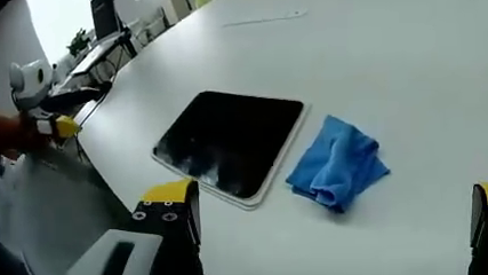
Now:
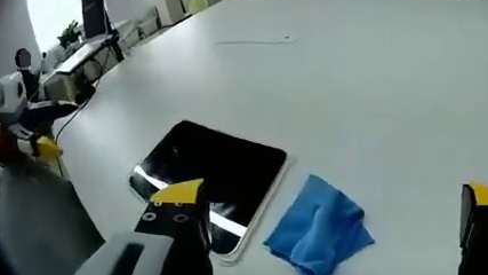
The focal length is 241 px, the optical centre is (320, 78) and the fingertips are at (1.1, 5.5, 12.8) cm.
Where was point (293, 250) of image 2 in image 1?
[313, 180]
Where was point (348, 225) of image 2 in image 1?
[362, 157]
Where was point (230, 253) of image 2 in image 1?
[253, 197]
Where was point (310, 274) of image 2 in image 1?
[330, 197]
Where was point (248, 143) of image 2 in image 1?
[266, 100]
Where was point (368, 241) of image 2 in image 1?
[383, 171]
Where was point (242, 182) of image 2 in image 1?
[262, 134]
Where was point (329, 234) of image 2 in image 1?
[346, 163]
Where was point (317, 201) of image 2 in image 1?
[333, 135]
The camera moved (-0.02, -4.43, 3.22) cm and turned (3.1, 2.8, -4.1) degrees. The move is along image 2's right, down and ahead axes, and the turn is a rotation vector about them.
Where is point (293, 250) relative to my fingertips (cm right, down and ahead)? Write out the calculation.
Match in image 1: (313, 180)
Lens distortion: too large to triangulate
Depth ≈ 16.9 cm
Right of the camera ≈ -2.4 cm
Down from the camera ≈ 14.9 cm
From the fingertips = (right, down, depth) − fingertips = (-2.4, 14.9, 16.9) − (1.1, 5.5, 12.8) = (-3.5, 9.4, 4.1) cm
Is that point where the fingertips would close? no
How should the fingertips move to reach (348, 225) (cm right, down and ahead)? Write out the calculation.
Match in image 1: (362, 157)
Lens distortion: too large to triangulate
Depth ≈ 20.2 cm
Right of the camera ≈ 2.6 cm
Down from the camera ≈ 14.2 cm
From the fingertips = (right, down, depth) − fingertips = (2.6, 14.2, 20.2) − (1.1, 5.5, 12.8) = (1.5, 8.7, 7.4) cm
Is that point where the fingertips would close? no
